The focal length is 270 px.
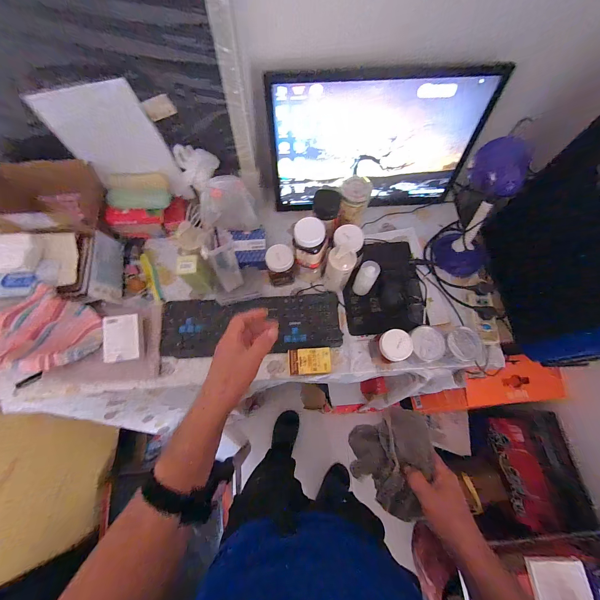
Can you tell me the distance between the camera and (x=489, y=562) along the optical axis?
0.338m

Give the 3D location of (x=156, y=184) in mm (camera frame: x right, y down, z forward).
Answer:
(-375, -302, 713)

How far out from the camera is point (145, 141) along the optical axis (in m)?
0.672

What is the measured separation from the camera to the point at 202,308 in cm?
68.2

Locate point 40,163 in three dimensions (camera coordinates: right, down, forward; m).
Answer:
(-0.602, -0.317, 0.633)

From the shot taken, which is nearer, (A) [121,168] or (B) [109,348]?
(B) [109,348]

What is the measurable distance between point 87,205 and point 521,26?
1169 mm

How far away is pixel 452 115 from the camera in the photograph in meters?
0.622

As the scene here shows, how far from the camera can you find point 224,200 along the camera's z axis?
68.6 centimetres

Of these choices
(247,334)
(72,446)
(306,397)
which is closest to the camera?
(247,334)

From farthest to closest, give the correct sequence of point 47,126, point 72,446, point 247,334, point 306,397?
point 306,397 → point 72,446 → point 47,126 → point 247,334

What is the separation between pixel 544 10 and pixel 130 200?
3.603 ft

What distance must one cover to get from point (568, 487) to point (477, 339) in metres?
0.737

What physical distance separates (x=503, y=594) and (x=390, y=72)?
46.59 inches

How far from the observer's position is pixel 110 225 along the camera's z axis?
2.354 ft

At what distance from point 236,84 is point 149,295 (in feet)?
1.712

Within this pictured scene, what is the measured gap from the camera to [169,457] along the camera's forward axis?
316mm

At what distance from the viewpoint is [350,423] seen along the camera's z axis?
1.369 m

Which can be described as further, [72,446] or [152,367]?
[72,446]

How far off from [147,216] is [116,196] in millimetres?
82

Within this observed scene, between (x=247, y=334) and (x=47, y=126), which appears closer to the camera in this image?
(x=247, y=334)

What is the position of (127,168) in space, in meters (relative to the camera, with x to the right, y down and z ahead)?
(-0.436, -0.333, 0.689)

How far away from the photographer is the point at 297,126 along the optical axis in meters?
0.623
